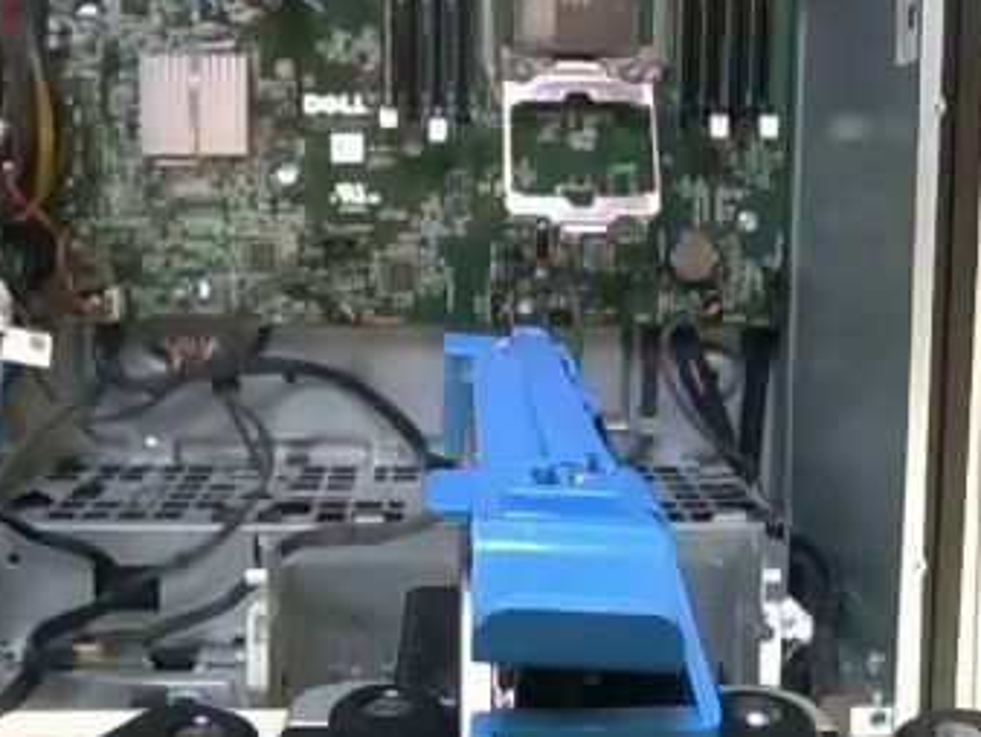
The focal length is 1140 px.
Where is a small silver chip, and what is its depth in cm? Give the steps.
Location: (195, 91)
Opposite edges: (140, 103), (248, 103)
Span in pixels = 248 - 140 = 108 px
Real span ~ 4.4 cm
Distance from the camera = focal length * real span / span in pixels = 1140 * 4.4 / 108 = 46.4 cm
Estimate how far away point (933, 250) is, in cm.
33.8
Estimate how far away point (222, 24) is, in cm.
47.1
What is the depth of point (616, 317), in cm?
48.9
